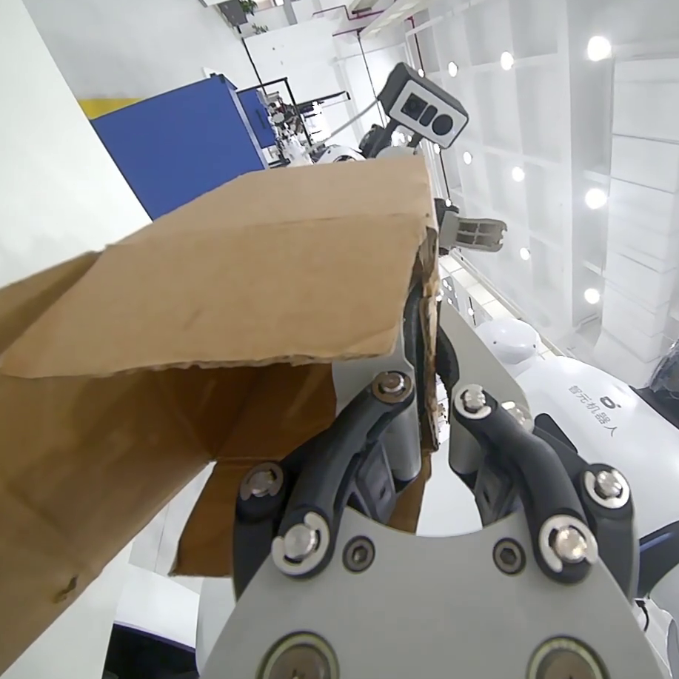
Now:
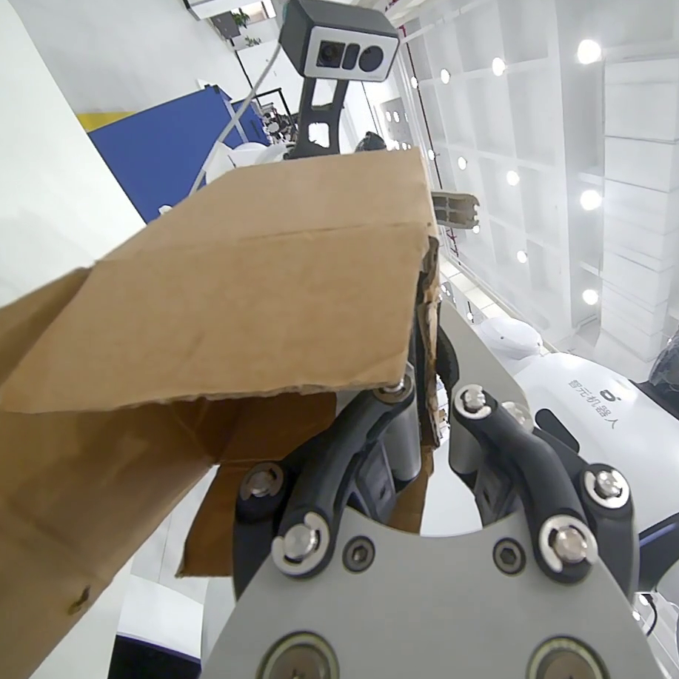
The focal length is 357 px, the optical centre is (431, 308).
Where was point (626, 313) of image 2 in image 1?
[627, 313]
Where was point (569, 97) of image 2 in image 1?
[577, 94]
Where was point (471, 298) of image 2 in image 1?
[472, 293]
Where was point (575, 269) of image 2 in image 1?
[578, 268]
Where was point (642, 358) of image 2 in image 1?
[642, 359]
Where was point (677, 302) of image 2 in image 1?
[678, 304]
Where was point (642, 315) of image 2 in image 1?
[643, 315]
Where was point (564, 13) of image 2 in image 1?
[575, 9]
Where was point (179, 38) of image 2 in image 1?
[186, 24]
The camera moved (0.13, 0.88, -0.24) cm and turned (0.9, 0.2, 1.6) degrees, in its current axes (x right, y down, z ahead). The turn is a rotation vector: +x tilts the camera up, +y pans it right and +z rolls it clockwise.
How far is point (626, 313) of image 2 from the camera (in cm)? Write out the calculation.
Same point in image 1: (627, 313)
Lens distortion: small
Without the rotation = (627, 313) rotated by (-0.9, -0.2, -1.6) degrees = (626, 313)
Parallax in x = 626 − 626 = 0 px, too small to triangulate
Estimated depth ≈ 511.5 cm
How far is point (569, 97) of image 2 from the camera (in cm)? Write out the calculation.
Same point in image 1: (577, 94)
Lens distortion: too large to triangulate
Estimated depth ≈ 441.8 cm
